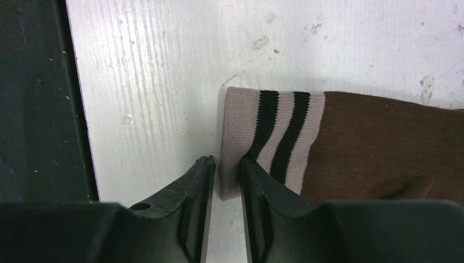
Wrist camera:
Question: Along the direction of approach, how far does the brown fabric located at x=387, y=150 lie ahead of the tips? Measure in millimetres.
Answer: 12

Question: Does the brown fabric located at x=387, y=150 lie left or right of the jaws?
Answer: right

